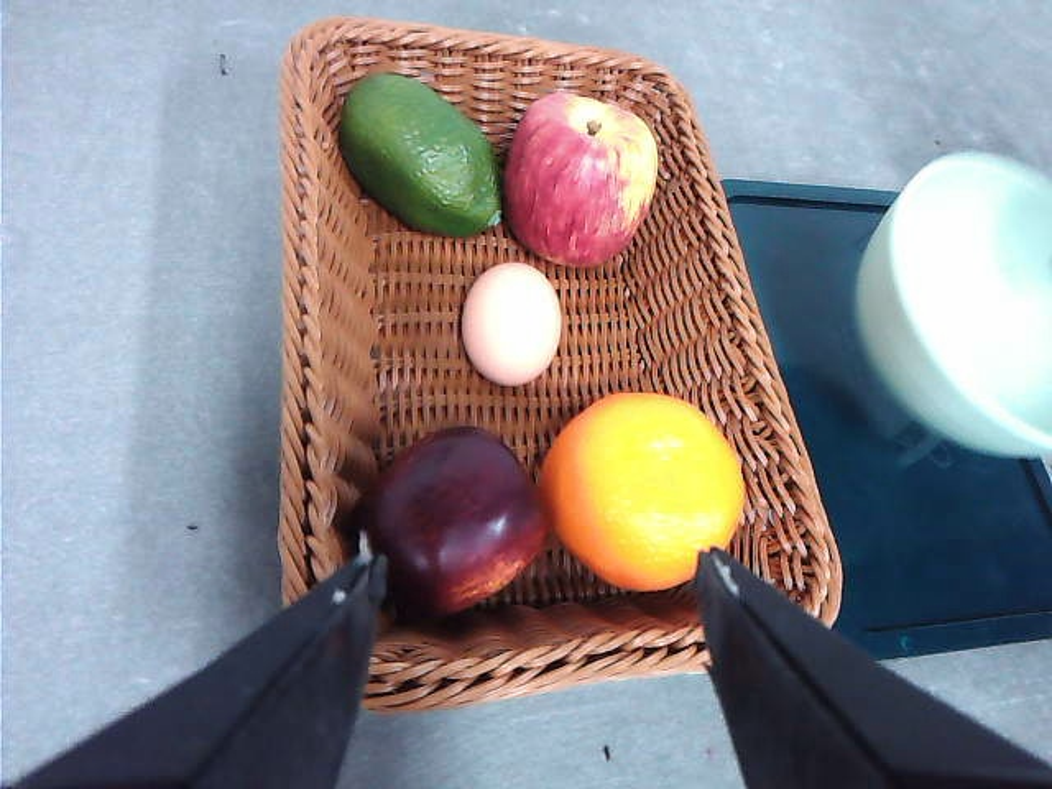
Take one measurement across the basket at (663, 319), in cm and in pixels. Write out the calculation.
True size: about 19.5 cm
Opposite edges: (285, 319), (760, 321)
Size in pixels = sqrt((760 - 285)^2 + (321 - 319)^2) = 475 px
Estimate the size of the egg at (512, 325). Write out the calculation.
True size: about 5.4 cm
Opposite edges: (512, 263), (512, 385)
Size in pixels = 385 - 263 = 122 px
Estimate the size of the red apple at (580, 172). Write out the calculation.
True size: about 7.3 cm
Opposite edges: (558, 262), (598, 103)
Size in pixels = sqrt((598 - 558)^2 + (262 - 103)^2) = 164 px
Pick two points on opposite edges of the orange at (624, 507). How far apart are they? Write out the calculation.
True size: about 7.1 cm
Opposite edges: (577, 555), (709, 422)
Size in pixels = sqrt((709 - 577)^2 + (555 - 422)^2) = 187 px
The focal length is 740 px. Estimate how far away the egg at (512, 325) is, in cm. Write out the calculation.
Distance = focal length * true size / size in pixels = 740 * 5.4 / 122 = 32.8 cm
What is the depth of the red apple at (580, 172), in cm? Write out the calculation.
Distance = focal length * true size / size in pixels = 740 * 7.3 / 164 = 32.9 cm
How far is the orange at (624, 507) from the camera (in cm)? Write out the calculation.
Distance = focal length * true size / size in pixels = 740 * 7.1 / 187 = 28.1 cm
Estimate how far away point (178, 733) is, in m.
0.07
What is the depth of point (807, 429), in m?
0.38
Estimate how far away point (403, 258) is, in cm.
35.5
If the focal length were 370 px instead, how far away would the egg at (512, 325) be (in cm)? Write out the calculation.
Distance = focal length * true size / size in pixels = 370 * 5.4 / 122 = 16.4 cm
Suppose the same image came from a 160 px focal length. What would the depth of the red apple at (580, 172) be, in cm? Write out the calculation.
Distance = focal length * true size / size in pixels = 160 * 7.3 / 164 = 7.1 cm
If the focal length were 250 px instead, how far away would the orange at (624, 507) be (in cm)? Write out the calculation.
Distance = focal length * true size / size in pixels = 250 * 7.1 / 187 = 9.5 cm
